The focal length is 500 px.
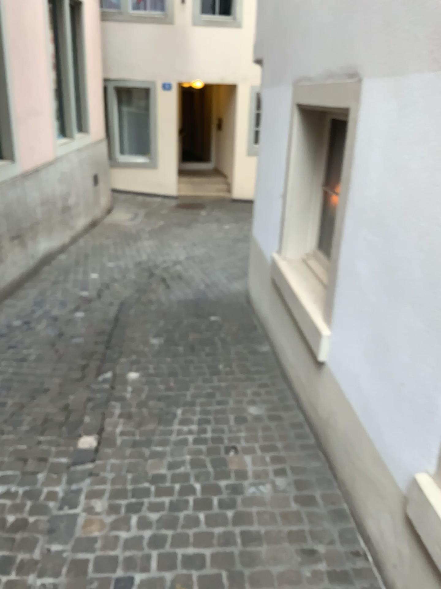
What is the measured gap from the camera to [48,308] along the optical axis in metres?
4.73

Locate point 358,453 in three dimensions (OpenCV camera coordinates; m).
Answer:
(0.59, 0.70, 2.10)

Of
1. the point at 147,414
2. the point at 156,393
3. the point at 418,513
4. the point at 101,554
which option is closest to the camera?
the point at 418,513

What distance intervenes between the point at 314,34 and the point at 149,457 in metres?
2.54

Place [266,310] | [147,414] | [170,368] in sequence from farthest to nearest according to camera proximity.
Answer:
[266,310]
[170,368]
[147,414]

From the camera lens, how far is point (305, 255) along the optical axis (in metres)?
3.51

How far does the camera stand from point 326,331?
256 cm

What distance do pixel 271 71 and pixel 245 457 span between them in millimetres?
3258

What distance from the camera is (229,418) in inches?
116

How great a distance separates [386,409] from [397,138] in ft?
3.24

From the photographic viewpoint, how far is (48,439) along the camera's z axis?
8.85ft

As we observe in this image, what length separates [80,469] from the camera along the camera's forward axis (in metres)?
2.46

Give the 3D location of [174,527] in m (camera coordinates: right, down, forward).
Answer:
(-0.19, 1.00, 2.10)

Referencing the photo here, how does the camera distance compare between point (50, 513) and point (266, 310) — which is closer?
point (50, 513)

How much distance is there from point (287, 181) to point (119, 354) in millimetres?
1800

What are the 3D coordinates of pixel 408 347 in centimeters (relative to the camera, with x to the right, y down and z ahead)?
(64, 20, 168)

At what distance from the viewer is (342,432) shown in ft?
7.56

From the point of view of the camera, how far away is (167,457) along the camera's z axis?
256cm

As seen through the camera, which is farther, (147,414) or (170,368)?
(170,368)

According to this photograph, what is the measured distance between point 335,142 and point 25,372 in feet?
8.53

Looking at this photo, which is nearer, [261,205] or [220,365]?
[220,365]

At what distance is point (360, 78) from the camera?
6.94ft

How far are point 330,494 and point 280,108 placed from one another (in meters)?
2.93
